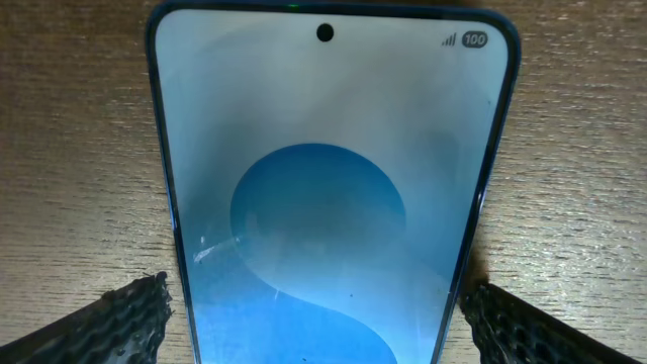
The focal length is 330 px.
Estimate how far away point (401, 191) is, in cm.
8.1
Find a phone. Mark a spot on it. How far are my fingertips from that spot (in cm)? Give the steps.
Where the fingertips would meet: pixel (321, 299), depth ≈ 9.5 cm
Phone: pixel (331, 104), depth ≈ 7.3 cm
Forward = object depth − fingertip depth = 7.3 − 9.5 = -2.2 cm
Right of the fingertips ≈ 0.2 cm
Down from the fingertips ≈ -5.1 cm
Straight-line distance = √(forward² + right² + down²) = √((-2.2)² + 0.2² + (-5.1)²) = 5.6 cm
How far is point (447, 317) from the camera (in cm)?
9.7
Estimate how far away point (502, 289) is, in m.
0.089
